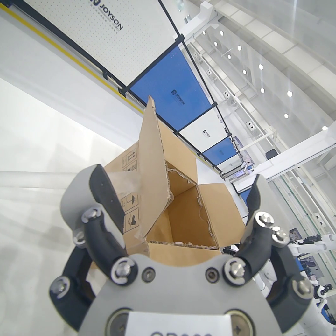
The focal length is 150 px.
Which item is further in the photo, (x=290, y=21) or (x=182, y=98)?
(x=290, y=21)

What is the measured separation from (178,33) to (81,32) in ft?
3.74

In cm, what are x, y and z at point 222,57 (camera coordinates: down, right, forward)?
(-538.3, 264.7, 699.9)

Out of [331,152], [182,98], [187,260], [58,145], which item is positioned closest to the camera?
[187,260]

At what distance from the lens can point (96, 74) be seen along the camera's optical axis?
1.99 metres

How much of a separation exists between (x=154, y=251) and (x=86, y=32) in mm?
2373

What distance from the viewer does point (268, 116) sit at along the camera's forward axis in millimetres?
6589

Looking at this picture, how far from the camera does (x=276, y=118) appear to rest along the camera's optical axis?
21.108ft

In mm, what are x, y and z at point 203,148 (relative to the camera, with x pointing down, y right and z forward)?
(-552, 997, 4163)

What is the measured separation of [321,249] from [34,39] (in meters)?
3.52

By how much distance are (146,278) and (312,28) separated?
26.112 ft

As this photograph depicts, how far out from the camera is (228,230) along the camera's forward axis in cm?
47.7

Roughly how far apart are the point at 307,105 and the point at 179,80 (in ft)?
20.80

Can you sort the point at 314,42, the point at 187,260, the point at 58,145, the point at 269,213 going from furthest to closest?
the point at 314,42 > the point at 58,145 > the point at 187,260 > the point at 269,213

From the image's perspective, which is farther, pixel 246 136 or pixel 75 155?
pixel 246 136

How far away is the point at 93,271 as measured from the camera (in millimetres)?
300

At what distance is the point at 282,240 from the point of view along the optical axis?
0.241 ft

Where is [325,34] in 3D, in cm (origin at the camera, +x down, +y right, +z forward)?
(-440.5, 511.8, 387.9)

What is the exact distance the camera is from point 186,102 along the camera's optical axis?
9.168 ft

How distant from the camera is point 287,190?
634.8 centimetres

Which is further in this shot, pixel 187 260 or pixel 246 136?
pixel 246 136

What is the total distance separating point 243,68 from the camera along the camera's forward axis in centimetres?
679.2

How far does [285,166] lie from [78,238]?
23.683 ft
